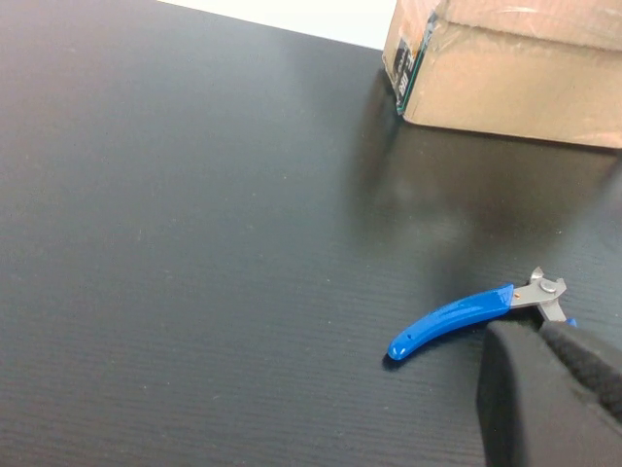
Find which of the pliers and point 342,121 lies farther from the camera. Point 342,121.
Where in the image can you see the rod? I don't see the rod anywhere in the frame.
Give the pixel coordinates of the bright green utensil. I don't see the bright green utensil anywhere in the frame.
